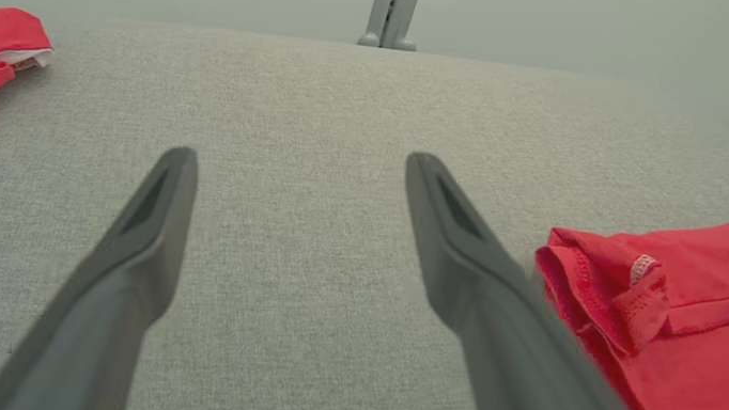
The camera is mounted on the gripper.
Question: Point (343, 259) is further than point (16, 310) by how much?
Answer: 7.4 cm behind.

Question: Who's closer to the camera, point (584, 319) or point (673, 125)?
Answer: That's point (584, 319).

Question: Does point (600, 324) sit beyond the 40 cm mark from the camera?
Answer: No.

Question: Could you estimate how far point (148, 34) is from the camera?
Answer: Roughly 44.9 cm.

